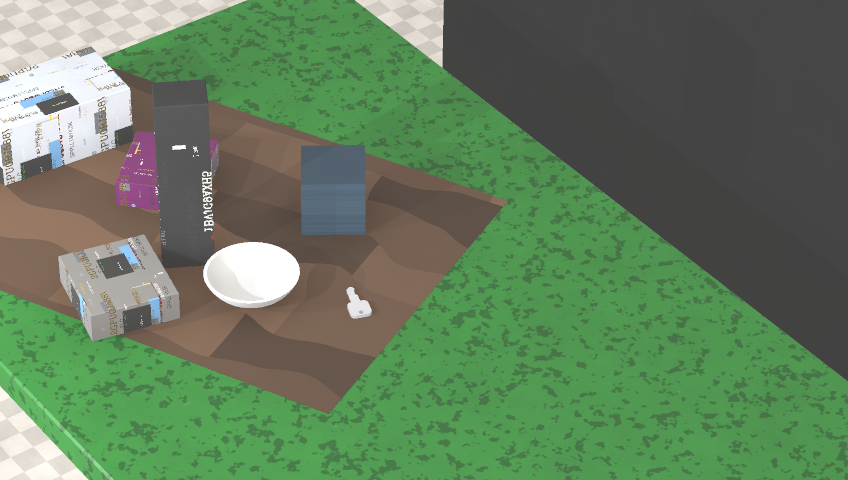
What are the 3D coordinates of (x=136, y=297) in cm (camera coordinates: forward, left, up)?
(230.1, 23.7, -4.7)

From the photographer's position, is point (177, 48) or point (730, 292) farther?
point (177, 48)

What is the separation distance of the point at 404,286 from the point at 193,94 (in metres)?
0.246

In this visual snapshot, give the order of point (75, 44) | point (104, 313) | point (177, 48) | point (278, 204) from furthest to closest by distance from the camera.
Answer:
point (75, 44) → point (177, 48) → point (278, 204) → point (104, 313)

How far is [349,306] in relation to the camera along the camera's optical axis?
233.5 centimetres

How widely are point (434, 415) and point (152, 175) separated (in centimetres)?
37.0

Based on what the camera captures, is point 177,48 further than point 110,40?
No

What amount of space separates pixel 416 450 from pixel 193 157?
315mm

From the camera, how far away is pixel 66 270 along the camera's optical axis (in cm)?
232.7

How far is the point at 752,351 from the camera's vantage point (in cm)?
230.2

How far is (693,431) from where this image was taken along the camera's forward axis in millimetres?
2226

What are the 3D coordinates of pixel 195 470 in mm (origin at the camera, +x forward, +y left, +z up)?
(2183, 179, -180)

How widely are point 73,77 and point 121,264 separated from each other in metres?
0.234

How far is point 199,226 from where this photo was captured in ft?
7.714

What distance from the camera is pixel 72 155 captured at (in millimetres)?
2484

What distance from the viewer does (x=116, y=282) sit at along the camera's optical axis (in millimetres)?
2315

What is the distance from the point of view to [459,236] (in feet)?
7.923
